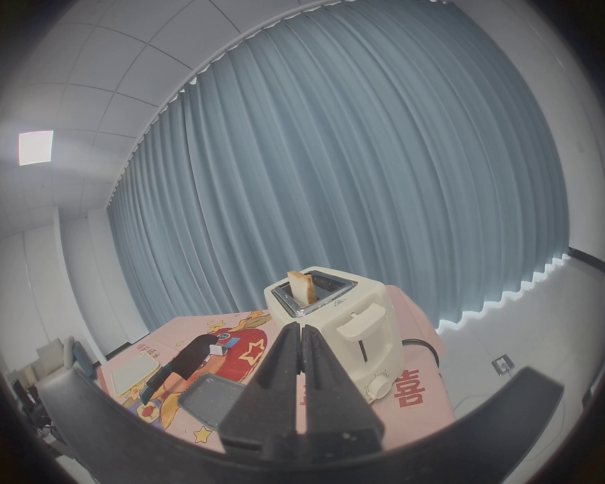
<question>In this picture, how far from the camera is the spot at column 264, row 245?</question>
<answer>~109.9 cm</answer>
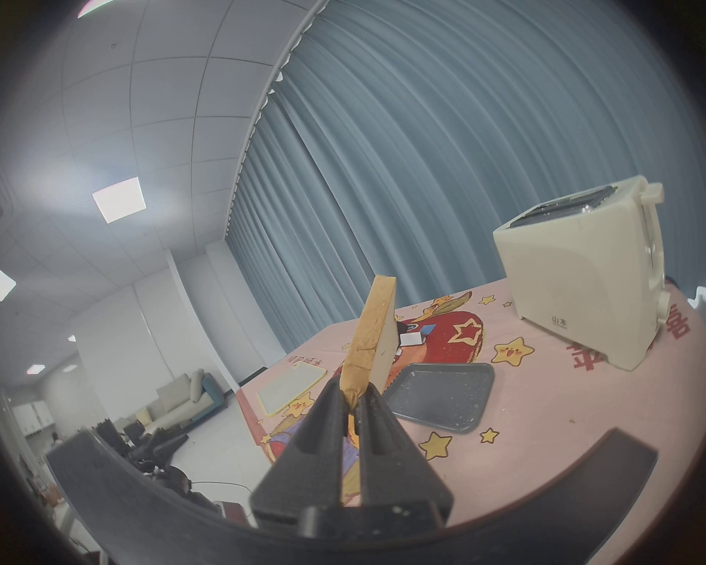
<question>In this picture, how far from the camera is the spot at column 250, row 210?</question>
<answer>~229.0 cm</answer>
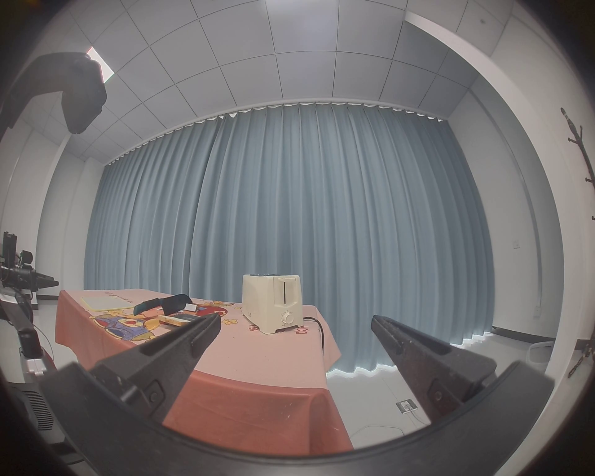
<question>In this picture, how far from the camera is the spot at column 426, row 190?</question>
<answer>~128.8 cm</answer>
